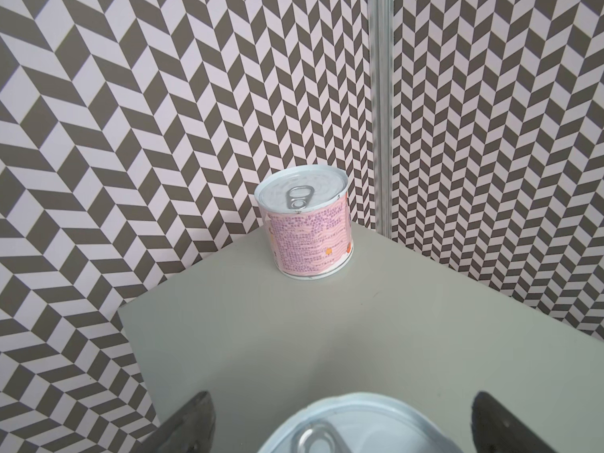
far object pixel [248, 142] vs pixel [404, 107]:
pixel [404, 107]
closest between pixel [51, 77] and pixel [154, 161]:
pixel [51, 77]
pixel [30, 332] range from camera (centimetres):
30.6
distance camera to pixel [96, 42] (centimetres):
29.3
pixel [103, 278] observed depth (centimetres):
33.5
